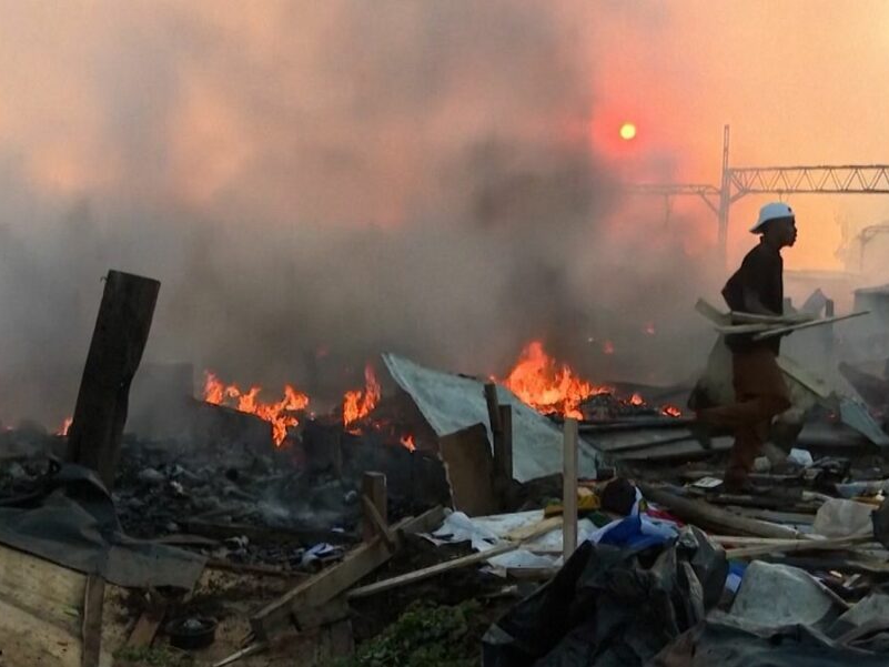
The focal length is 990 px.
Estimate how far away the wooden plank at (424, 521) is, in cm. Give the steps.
Endpoints: (393, 532), (449, 510)
True span ≈ 31.0 cm
Span in pixels = sqrt((449 - 393)^2 + (532 - 510)^2) = 60 px
Depth = focal length * true span / span in pixels = 990 * 31.0 / 60 = 511.5 cm
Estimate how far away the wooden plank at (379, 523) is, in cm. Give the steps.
Endpoints: (363, 495), (392, 551)
True span ≈ 31.3 cm
Span in pixels = sqrt((392 - 363)^2 + (551 - 495)^2) = 63 px
Depth = focal length * true span / span in pixels = 990 * 31.3 / 63 = 491.9 cm
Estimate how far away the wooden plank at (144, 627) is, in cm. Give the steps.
Endpoints: (156, 607), (136, 648)
True span ≈ 24.2 cm
Span in pixels = sqrt((156 - 136)^2 + (648 - 607)^2) = 46 px
Depth = focal length * true span / span in pixels = 990 * 24.2 / 46 = 520.8 cm
